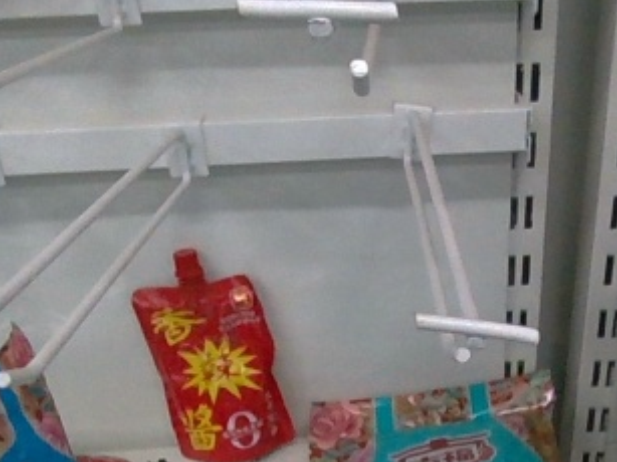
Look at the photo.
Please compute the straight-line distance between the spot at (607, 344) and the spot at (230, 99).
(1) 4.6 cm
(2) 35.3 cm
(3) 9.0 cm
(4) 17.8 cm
(2) 35.3 cm
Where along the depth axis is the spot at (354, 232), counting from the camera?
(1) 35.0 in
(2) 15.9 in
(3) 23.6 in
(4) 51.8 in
(3) 23.6 in
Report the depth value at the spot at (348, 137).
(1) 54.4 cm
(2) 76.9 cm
(1) 54.4 cm
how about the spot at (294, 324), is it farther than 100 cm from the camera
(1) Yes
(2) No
(2) No
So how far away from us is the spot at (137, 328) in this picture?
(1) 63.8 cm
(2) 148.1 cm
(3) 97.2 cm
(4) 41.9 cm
(1) 63.8 cm
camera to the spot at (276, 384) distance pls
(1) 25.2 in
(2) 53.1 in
(1) 25.2 in
